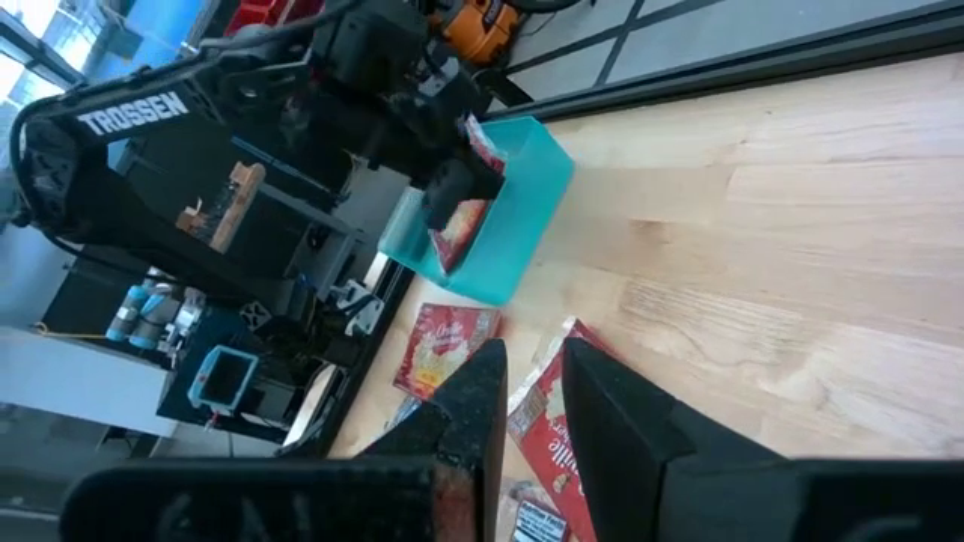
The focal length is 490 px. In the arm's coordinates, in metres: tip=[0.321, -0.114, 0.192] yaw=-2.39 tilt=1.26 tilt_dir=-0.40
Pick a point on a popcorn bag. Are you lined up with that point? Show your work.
Popcorn bag: at (454, 330)
Where the gripper would land, going straight down: (879, 507)
Error right in the picture ≈ -0.293 m
Error up in the picture ≈ 0.227 m
Picture right, in the arm's axes = (cos(yaw), sin(yaw)) = (cos(-2.39), sin(-2.39)) = (-0.731, -0.683)
Picture up, in the arm's axes = (-sin(yaw), cos(yaw)) = (0.683, -0.731)
Move = error right * picture right + error up * picture up = -0.293 * (-0.731, -0.683) + 0.227 * (0.683, -0.731) = (0.369, 0.034) m
New position = tip + move = (0.321, -0.114) + (0.369, 0.034) = (0.690, -0.080) m
Distance to move = sqrt(0.369^2 + 0.034^2) = 0.371 m
Lined up (within 0.02 m)? 0.371 >= 0.02, so no
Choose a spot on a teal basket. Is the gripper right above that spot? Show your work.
Teal basket: at (484, 279)
Where the gripper would land, going straight down: (879, 507)
Error right in the picture ≈ -0.212 m
Error up in the picture ≈ 0.233 m
Picture right, in the arm's axes = (cos(yaw), sin(yaw)) = (cos(-2.39), sin(-2.39)) = (-0.731, -0.683)
Picture up, in the arm's axes = (-sin(yaw), cos(yaw)) = (0.683, -0.731)
Move = error right * picture right + error up * picture up = -0.212 * (-0.731, -0.683) + 0.233 * (0.683, -0.731) = (0.314, -0.026) m
New position = tip + move = (0.321, -0.114) + (0.314, -0.026) = (0.635, -0.140) m
Distance to move = sqrt(0.314^2 + (-0.026)^2) = 0.315 m
Lined up (within 0.02 m)? 0.315 >= 0.02, so no
